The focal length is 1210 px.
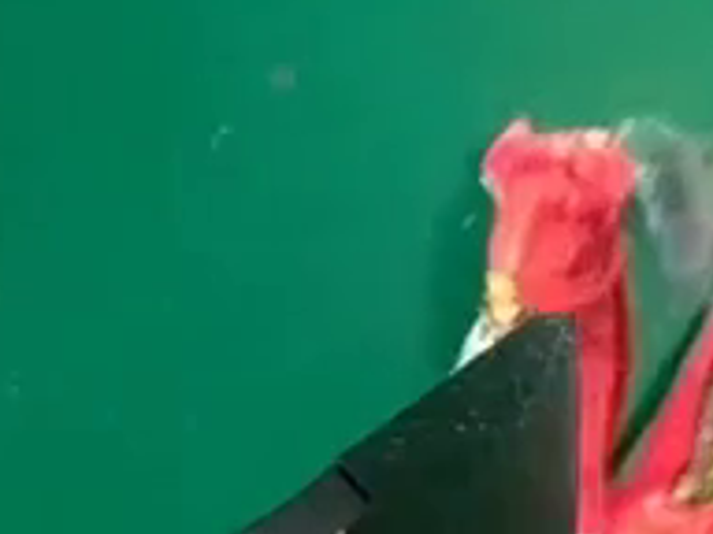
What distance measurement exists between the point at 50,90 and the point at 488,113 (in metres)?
0.077

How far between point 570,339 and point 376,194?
13.0 centimetres

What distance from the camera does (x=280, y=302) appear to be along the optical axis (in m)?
0.227

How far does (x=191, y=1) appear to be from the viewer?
23.0 centimetres

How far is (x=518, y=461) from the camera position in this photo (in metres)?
0.081

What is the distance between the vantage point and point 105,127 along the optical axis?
0.227 m

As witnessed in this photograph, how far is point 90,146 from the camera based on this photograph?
0.226 metres

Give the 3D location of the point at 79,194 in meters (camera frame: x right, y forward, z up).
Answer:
(-0.046, 0.226, 0.013)

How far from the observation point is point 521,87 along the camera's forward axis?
0.233 meters

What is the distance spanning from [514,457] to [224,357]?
14.9 centimetres

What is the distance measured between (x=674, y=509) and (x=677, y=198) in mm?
60

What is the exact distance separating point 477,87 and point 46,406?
93mm

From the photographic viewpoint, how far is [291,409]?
0.741ft

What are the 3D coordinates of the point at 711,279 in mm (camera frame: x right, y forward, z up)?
(68, 228, -3)

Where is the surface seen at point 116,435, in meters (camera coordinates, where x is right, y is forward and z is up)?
(-0.038, 0.223, -0.028)

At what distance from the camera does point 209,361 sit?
0.226 m

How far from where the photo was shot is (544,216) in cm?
22.2

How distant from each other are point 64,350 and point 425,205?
0.066 meters
